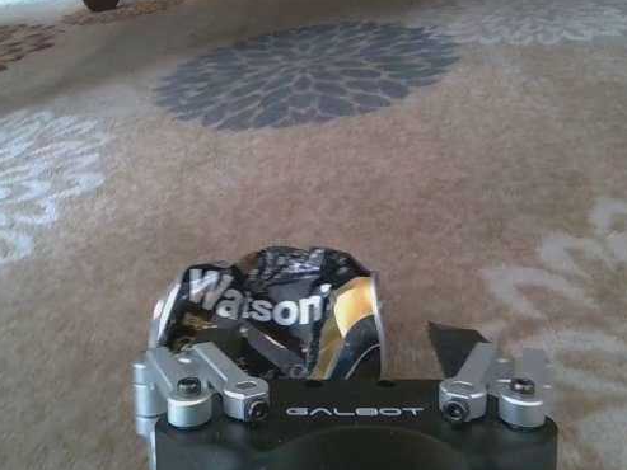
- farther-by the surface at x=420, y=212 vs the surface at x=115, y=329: 5 cm
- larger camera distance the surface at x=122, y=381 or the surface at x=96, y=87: the surface at x=96, y=87
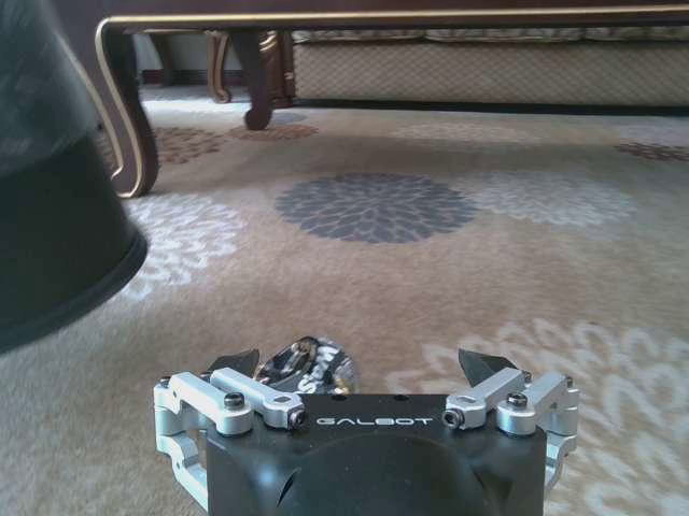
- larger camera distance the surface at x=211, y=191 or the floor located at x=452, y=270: the surface at x=211, y=191
